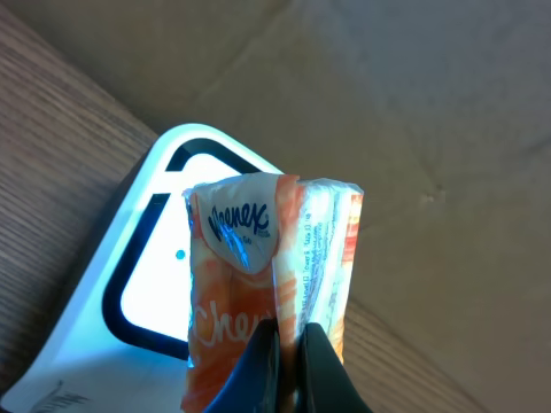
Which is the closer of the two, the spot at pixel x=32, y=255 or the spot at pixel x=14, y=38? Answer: The spot at pixel x=32, y=255.
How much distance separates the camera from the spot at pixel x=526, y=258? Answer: ~0.247 meters.
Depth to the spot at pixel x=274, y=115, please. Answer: ~0.235 meters.
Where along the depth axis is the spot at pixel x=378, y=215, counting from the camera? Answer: ~0.263 meters.
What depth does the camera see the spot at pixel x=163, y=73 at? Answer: ~0.237 meters.
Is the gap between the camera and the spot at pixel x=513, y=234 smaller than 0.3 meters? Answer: Yes.
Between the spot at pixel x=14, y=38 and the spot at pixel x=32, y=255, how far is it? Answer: ~0.131 meters.
